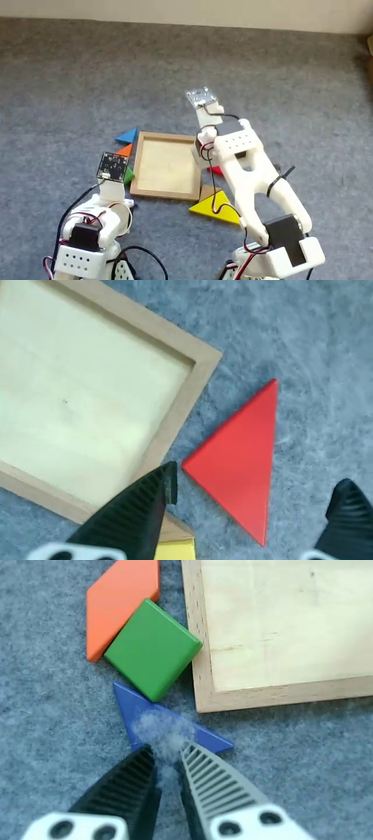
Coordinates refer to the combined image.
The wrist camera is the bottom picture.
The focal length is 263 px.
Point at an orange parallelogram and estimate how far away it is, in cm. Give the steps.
Location: (120, 604)
Edge pixels: (95, 581), (129, 616)
Apparent span = sqrt((129 - 95)**2 + (616 - 581)**2) = 49 px
Real span ~ 2.5 cm
Distance from the camera = focal length * real span / apparent span = 263 * 2.5 / 49 = 13.4 cm
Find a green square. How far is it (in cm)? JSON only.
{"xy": [152, 648], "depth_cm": 11.9}
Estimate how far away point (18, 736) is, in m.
0.132
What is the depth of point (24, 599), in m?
0.137
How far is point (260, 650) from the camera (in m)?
0.129
